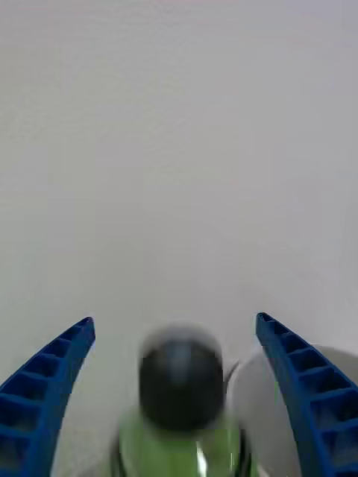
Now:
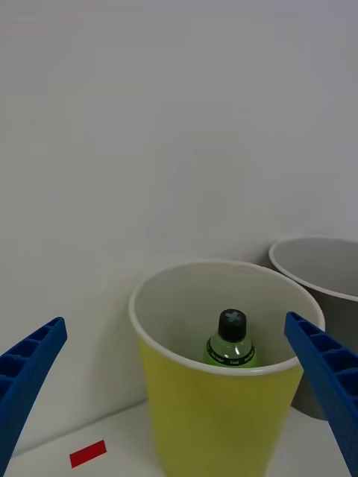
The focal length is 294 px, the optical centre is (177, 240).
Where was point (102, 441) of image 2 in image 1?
out of view
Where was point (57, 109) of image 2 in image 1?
out of view
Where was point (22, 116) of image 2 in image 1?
out of view
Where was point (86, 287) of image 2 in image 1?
out of view
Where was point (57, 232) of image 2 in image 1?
out of view
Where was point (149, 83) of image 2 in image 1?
out of view
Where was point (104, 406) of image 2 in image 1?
out of view
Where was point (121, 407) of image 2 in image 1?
out of view
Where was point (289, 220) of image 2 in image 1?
[249, 334]
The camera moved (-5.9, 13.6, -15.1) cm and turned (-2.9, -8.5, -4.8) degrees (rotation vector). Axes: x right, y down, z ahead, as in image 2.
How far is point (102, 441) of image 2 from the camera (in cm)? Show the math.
In image 1: out of view, so can't triangulate
Depth by eye ≈ 40.9 cm
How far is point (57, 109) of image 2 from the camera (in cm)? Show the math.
In image 1: out of view, so can't triangulate
Depth by eye ≈ 28.5 cm
